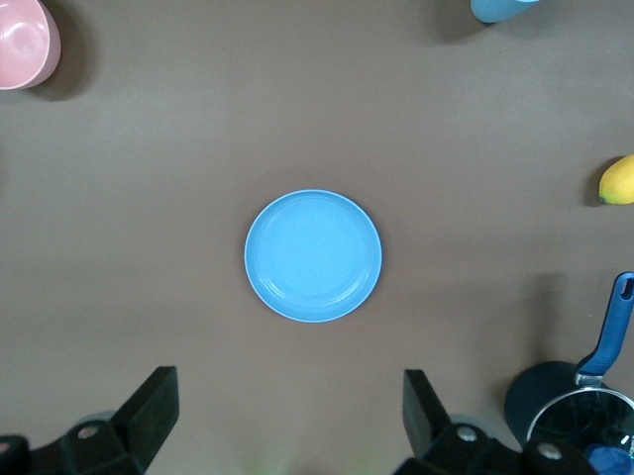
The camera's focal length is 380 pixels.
[request] How far does the blue dish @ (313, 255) sit to either side of the jaws?
[reply] 6 millimetres to the right
[request] What forward distance along the gripper's axis separates the fingertips from the blue dish?
[reply] 410 millimetres
